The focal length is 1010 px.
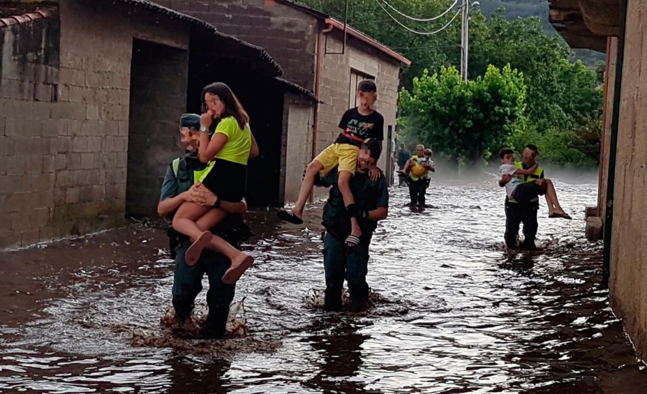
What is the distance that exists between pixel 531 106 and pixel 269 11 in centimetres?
3912

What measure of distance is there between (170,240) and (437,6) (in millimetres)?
60471

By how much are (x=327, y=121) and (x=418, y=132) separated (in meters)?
19.8

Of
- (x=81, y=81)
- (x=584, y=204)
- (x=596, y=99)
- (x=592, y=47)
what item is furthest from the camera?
(x=596, y=99)

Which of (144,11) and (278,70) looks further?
(278,70)

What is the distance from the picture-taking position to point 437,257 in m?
13.6

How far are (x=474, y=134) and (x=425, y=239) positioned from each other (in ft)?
88.4

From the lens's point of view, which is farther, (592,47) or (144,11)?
(592,47)

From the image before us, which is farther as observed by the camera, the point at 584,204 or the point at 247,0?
the point at 584,204

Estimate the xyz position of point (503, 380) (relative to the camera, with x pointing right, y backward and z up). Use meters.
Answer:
(1.18, -6.60, -1.20)

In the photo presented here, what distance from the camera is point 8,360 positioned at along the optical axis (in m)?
6.61

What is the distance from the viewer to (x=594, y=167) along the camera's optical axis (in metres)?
45.2

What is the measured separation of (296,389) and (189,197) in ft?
5.74

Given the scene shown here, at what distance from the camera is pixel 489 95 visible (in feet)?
136

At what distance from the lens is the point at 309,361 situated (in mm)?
6973

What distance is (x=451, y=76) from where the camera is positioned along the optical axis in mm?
42750

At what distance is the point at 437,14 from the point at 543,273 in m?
55.2

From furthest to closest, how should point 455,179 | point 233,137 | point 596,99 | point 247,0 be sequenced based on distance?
1. point 596,99
2. point 455,179
3. point 247,0
4. point 233,137

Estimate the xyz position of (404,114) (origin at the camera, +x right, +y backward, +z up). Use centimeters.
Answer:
(425, -5278, 430)

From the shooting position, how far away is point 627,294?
8211 mm

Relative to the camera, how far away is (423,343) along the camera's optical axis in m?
7.69

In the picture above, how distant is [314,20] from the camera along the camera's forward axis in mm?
22578

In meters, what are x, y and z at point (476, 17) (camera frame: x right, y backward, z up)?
(9.65, -63.59, 11.34)
